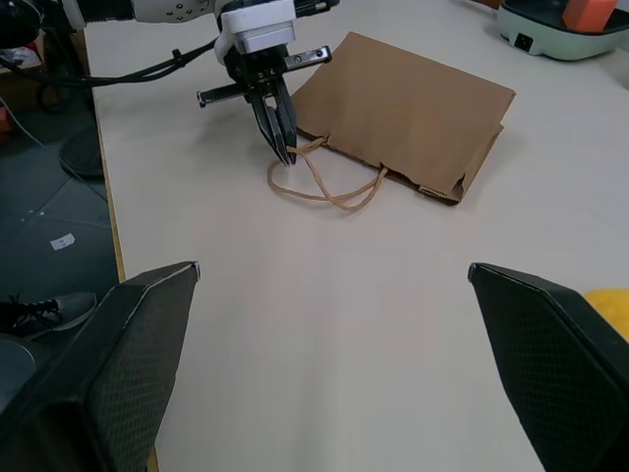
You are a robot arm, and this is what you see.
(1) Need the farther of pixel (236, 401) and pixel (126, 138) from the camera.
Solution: pixel (126, 138)
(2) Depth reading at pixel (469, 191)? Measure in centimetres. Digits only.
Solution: 35.7
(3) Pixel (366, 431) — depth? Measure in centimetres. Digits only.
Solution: 21.2
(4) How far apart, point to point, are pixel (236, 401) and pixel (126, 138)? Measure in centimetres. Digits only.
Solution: 28.1
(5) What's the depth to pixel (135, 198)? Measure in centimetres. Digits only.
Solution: 32.4
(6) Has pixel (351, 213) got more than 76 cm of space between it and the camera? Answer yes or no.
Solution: no
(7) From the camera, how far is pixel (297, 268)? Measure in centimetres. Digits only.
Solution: 28.6
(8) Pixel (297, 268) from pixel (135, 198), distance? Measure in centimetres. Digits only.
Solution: 15.2
